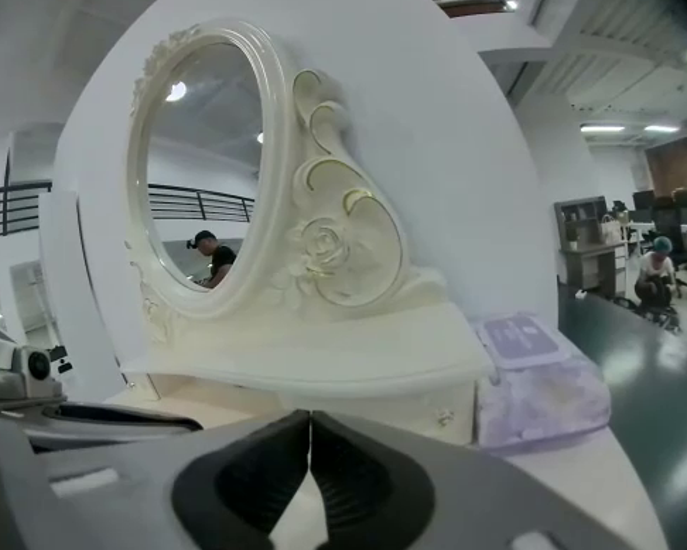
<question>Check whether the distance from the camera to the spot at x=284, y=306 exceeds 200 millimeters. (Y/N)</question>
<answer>Y</answer>
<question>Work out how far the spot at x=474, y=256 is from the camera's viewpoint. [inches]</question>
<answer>9.5 inches</answer>
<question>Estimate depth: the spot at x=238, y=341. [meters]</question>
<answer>0.335 meters</answer>
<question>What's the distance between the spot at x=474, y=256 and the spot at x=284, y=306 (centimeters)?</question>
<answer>25.6 centimeters</answer>
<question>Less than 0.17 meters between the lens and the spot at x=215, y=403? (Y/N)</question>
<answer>N</answer>
